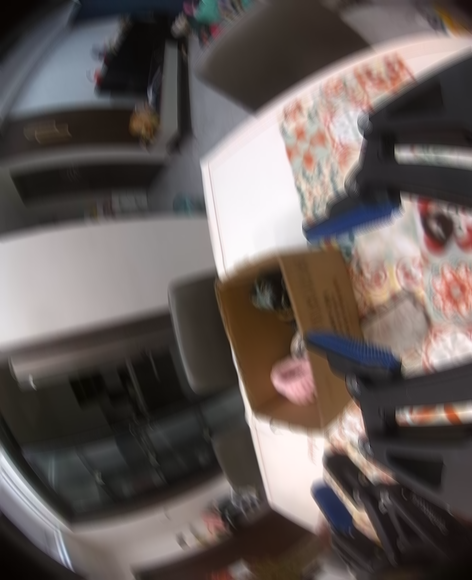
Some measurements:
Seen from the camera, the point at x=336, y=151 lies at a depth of 295mm.
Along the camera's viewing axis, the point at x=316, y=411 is 277mm out.
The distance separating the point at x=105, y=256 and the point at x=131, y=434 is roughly 1186mm.
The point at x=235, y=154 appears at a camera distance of 470mm.
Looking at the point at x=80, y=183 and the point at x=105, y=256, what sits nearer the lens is the point at x=105, y=256.
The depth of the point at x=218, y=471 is 1464mm.
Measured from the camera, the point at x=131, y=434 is 1121mm away.
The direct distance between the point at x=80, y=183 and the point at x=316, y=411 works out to 3425mm.
